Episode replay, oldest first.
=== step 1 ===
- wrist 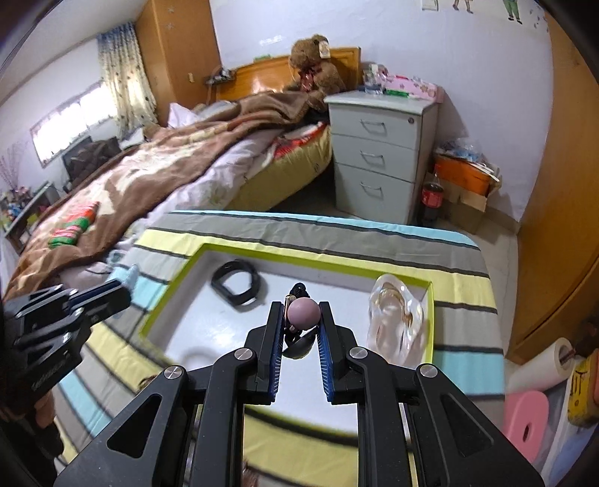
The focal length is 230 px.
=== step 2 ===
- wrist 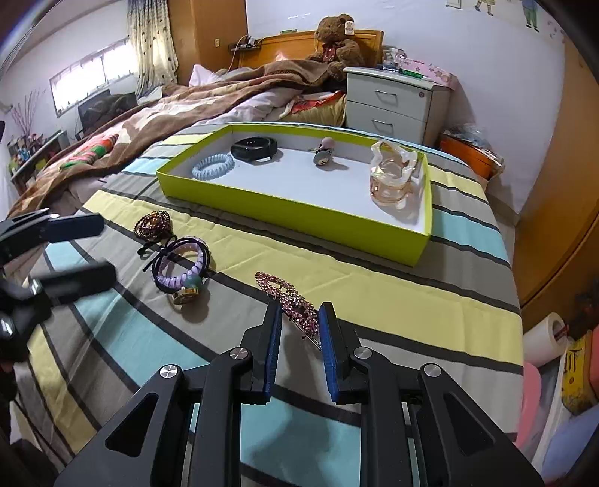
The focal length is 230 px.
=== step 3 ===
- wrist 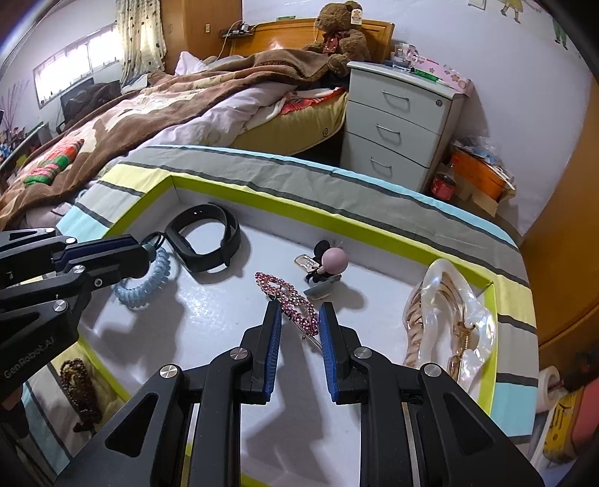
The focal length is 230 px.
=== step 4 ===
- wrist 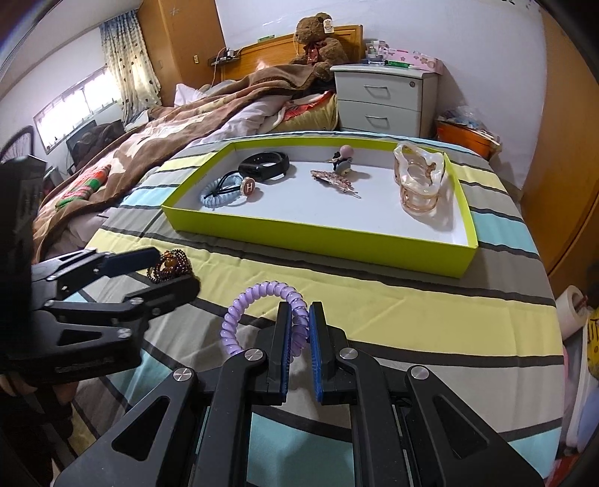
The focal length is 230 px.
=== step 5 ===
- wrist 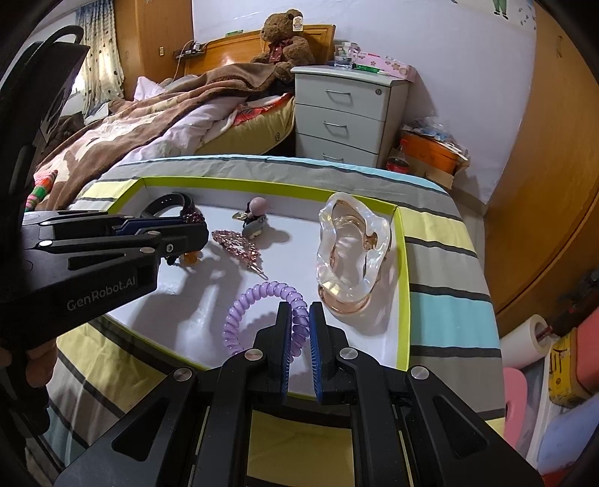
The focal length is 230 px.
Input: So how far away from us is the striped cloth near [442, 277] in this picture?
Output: I'd estimate 165 mm.
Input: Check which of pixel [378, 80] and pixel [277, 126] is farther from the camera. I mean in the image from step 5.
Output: Pixel [277, 126] is the farther one.
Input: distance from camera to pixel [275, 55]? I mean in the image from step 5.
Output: Looks like 784 mm.
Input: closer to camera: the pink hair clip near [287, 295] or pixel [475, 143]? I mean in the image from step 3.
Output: the pink hair clip near [287, 295]
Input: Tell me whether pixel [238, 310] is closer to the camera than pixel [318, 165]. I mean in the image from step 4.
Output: yep
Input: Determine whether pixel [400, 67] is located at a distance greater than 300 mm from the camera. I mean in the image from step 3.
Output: yep
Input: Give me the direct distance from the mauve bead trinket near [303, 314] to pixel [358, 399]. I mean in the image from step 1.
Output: roughly 45 mm
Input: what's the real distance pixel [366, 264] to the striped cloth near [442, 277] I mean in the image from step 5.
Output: I get 83 mm.
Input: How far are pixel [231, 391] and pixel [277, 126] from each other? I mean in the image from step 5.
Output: I'd say 957 mm.
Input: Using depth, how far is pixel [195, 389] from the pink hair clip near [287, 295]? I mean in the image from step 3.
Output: ~77 mm
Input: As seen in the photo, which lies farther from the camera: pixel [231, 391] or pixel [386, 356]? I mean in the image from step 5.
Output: Pixel [386, 356] sits farther back.
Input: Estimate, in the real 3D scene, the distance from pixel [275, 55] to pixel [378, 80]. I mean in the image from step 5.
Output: Roughly 544 mm in a straight line.
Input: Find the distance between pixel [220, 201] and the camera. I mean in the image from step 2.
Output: 195 mm from the camera.
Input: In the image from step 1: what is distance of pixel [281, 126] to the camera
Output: Pixel [281, 126] sits about 868 mm away.
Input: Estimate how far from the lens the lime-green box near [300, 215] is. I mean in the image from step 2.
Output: Roughly 168 mm from the viewpoint.
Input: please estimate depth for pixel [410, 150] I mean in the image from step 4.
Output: 197 mm from the camera.
